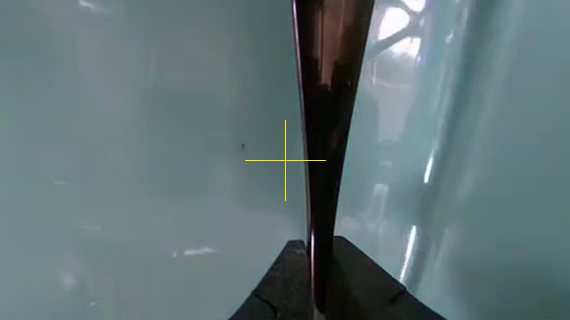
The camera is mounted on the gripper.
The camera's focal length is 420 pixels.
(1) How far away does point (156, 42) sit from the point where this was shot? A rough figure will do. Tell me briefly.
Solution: Roughly 11 cm from the viewpoint.
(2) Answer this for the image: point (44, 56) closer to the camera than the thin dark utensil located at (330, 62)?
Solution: no
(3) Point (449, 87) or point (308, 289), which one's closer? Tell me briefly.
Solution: That's point (308, 289).
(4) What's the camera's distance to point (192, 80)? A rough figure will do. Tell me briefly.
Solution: I'd say 12 cm.
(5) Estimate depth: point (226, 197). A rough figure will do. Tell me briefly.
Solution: 13 cm, roughly.
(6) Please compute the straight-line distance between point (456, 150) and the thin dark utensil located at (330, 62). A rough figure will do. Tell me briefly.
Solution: It comes to 6 cm.
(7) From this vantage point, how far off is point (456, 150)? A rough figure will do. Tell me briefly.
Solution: 12 cm, roughly.
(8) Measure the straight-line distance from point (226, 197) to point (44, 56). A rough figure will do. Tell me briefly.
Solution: My estimate is 6 cm.
